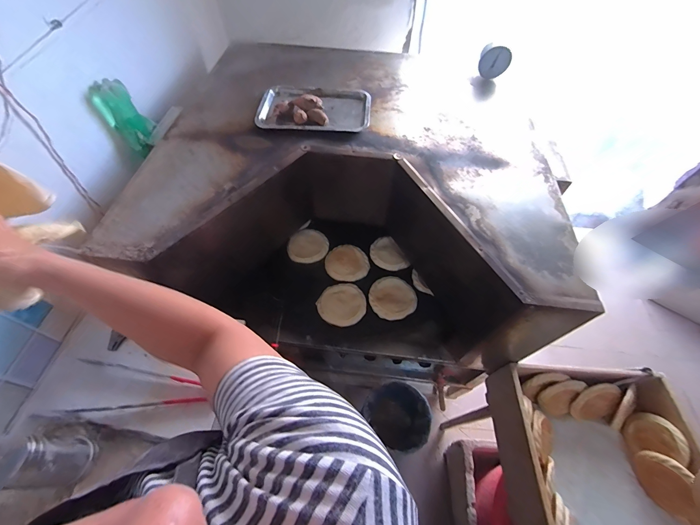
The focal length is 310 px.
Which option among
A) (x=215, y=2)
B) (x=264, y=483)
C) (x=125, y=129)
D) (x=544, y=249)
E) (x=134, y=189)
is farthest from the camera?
(x=215, y=2)

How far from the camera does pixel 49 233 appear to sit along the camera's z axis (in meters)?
0.448

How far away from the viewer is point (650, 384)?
89.8 cm

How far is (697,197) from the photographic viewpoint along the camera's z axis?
5.787 feet

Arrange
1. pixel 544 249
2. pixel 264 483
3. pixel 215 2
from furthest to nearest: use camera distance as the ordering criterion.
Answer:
pixel 215 2 > pixel 544 249 > pixel 264 483

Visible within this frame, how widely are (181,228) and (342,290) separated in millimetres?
451

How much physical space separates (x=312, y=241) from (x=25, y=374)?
74.6cm

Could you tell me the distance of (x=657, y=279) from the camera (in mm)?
2071

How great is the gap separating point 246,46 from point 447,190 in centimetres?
87.1

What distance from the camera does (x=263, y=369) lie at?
0.934 feet

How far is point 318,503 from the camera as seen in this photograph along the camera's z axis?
6.58 inches

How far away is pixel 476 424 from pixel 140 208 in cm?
130.0

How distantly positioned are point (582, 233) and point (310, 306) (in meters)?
2.326

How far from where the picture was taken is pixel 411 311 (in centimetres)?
88.9

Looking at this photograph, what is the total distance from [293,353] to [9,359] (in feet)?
2.218

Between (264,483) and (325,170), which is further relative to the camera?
(325,170)

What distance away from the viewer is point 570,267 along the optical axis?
0.617 m

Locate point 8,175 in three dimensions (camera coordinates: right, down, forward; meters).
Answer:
(-0.501, -0.127, 0.451)

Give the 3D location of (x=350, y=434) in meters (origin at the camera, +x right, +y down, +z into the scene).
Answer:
(0.000, 0.113, 0.204)

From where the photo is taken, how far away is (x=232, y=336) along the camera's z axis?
355 mm

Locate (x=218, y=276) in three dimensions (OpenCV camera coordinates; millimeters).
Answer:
(-358, 39, 845)

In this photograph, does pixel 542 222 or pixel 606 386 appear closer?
pixel 542 222

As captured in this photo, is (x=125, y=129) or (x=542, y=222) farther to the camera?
(x=125, y=129)
